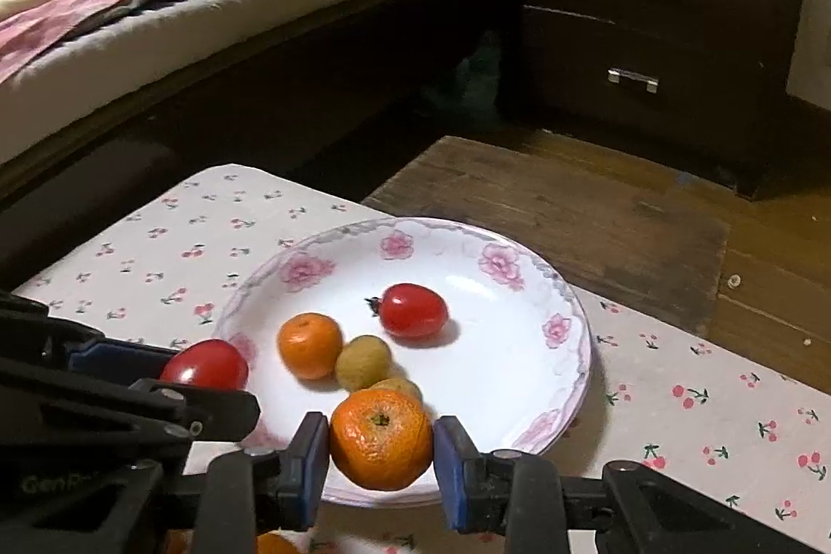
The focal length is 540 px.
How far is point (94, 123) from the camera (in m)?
0.405
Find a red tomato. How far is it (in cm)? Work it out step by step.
Pixel: (413, 311)
Edge pixels: (382, 295), (440, 332)
Size in the image = √((440 − 382)² + (332 − 295)²) = 69 px
True size ≈ 3.6 cm
Distance = focal length × true size ÷ size in the image = 540 × 3.6 ÷ 69 = 28.2 cm
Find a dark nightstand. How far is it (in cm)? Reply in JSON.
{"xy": [657, 36], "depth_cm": 76.0}
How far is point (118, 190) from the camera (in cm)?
43.9
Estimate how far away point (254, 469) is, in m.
0.097
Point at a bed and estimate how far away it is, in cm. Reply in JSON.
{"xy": [82, 14], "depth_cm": 36.9}
